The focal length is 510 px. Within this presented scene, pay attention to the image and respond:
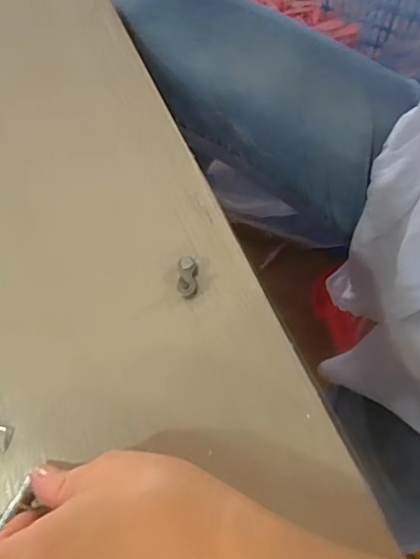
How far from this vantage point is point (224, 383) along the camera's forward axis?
311 mm

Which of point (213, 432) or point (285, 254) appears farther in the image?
point (285, 254)

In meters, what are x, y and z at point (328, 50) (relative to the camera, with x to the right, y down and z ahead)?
(0.101, -0.196, 0.401)

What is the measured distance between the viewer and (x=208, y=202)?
0.333 metres

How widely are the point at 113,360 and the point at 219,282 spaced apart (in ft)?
0.251

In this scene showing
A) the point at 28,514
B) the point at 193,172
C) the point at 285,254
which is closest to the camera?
the point at 28,514

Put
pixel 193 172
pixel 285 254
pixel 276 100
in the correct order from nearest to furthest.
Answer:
pixel 193 172
pixel 276 100
pixel 285 254

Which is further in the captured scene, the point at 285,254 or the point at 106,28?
the point at 285,254

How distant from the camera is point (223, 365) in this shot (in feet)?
1.022

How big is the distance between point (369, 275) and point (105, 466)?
0.280m

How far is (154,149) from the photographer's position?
1.140ft

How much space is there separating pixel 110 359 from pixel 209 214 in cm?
10.5

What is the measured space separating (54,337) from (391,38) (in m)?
0.922

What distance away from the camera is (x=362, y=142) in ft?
1.364

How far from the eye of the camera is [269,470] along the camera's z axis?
302 mm

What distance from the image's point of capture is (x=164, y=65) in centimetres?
38.1

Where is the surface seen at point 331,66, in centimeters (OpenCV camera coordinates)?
(10.3, -18.2, 40.0)

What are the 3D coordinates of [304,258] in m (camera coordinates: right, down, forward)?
(0.196, -0.048, 1.038)

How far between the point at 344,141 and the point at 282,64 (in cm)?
8.6

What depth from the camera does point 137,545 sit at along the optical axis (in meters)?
0.242

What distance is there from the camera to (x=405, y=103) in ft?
1.372

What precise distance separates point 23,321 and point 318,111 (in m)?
0.270

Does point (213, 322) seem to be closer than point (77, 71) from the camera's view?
Yes
